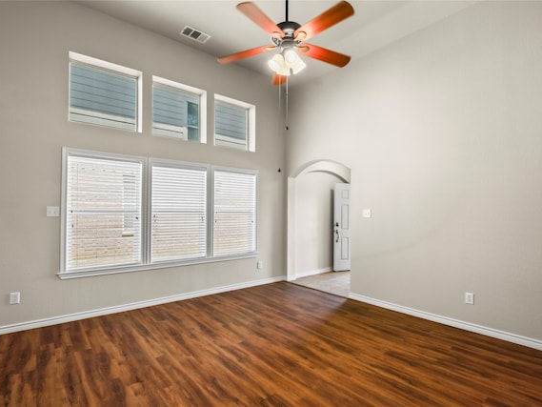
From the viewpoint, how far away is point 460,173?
3.68m

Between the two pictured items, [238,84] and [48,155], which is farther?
[238,84]

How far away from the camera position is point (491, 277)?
3432 millimetres

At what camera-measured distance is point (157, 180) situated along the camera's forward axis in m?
4.22

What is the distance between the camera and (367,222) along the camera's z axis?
4645 mm

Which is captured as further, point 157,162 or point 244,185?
point 244,185

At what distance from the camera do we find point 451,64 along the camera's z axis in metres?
3.77

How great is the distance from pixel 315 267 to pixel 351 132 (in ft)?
10.3

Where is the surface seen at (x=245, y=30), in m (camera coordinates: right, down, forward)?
(-0.36, -2.38, 4.06)

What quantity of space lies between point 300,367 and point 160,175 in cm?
309

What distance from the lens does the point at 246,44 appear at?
443cm

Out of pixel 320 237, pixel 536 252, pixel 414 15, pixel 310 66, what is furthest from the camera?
pixel 320 237

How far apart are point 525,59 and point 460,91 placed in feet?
2.02

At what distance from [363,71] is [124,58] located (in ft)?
11.5

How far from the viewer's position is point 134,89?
4.20 metres

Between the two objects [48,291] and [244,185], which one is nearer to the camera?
[48,291]

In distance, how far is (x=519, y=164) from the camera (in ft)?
10.7

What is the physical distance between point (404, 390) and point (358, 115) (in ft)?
12.3

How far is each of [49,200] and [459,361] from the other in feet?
15.1

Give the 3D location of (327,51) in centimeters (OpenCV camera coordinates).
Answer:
(54, -145, 287)

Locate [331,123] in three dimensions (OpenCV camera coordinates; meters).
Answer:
(1.02, -1.37, 5.14)

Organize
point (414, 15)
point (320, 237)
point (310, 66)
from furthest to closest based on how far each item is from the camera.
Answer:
point (320, 237) → point (310, 66) → point (414, 15)

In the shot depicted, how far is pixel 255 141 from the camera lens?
5438 millimetres
